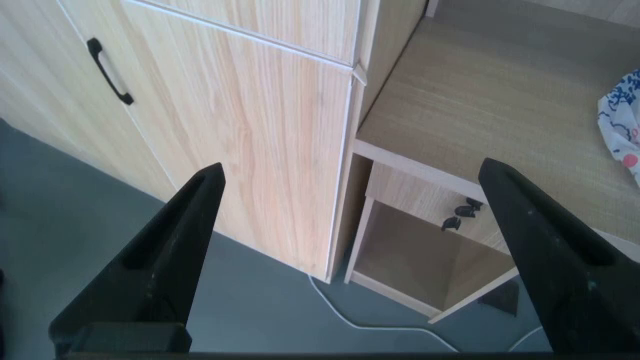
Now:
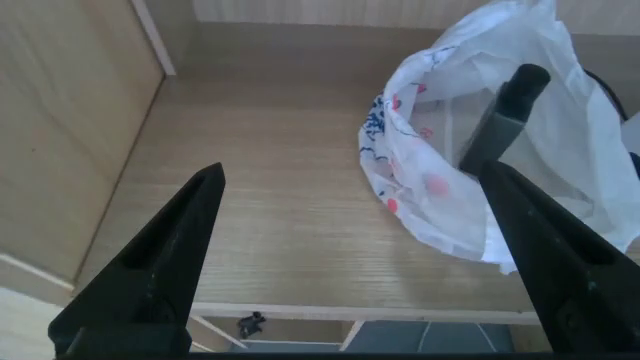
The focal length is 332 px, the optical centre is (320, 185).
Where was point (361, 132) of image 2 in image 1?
[603, 99]
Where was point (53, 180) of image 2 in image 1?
[384, 47]
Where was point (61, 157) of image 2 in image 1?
[392, 34]
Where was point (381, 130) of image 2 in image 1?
[627, 101]
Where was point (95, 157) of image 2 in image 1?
[392, 48]
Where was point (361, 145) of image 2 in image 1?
[601, 110]
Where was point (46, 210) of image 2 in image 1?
[375, 66]
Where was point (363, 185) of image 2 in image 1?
[596, 142]
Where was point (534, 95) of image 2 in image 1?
out of view
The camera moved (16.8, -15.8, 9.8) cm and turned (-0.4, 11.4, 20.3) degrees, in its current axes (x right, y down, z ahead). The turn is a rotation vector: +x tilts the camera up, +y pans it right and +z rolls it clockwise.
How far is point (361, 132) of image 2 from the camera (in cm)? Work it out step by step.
Match in image 1: (603, 99)
Lens distortion: small
Without the rotation = (603, 99) rotated by (0.4, -11.4, -20.3) degrees = (466, 36)
Shift in x = 466 − 361 = 105 px
Pixels from centre = 466 − 320 = 146 px
Depth = (focal length × move right − pixels from centre × move ahead) / shift = (332 × 16.8 − 146 × 9.8) / 105 = (5577.6 − 1430.8) / 105 = 4146.8 / 105 = 39.5 cm
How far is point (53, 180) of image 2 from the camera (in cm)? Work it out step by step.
Match in image 1: (384, 47)
Lens distortion: small
Without the rotation = (384, 47) rotated by (0.4, -11.4, -20.3) degrees = (267, 43)
Shift in x = 267 − 53 = 214 px
Pixels from centre = 267 − 320 = -53 px
Depth = (focal length × move right − pixels from centre × move ahead) / shift = (332 × 16.8 − (-53) × 9.8) / 214 = (5577.6 − (-519.4)) / 214 = 6097 / 214 = 28.5 cm
